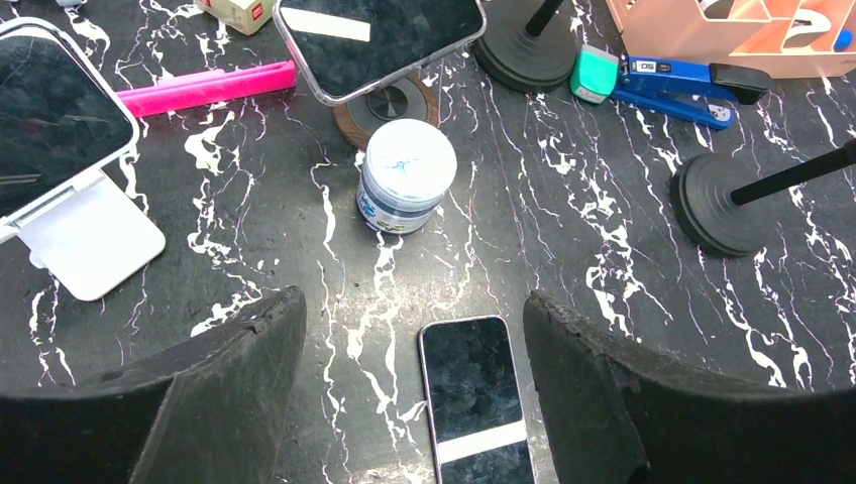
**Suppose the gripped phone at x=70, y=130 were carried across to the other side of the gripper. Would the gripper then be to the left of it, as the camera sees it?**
yes

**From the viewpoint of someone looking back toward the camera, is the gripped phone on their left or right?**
right

